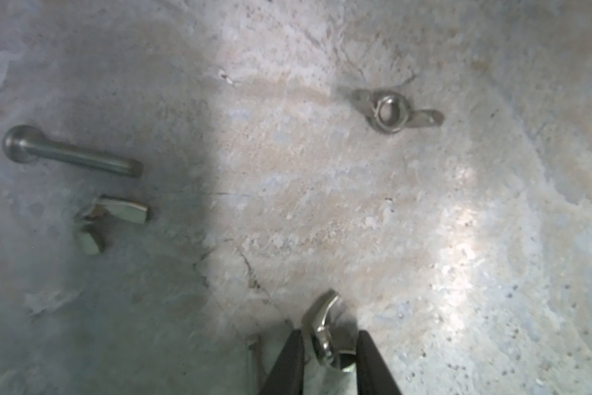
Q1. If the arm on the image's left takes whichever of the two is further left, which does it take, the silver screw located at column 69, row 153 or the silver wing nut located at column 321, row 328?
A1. the silver screw

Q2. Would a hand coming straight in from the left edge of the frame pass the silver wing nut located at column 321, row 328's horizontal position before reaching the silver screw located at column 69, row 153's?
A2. no

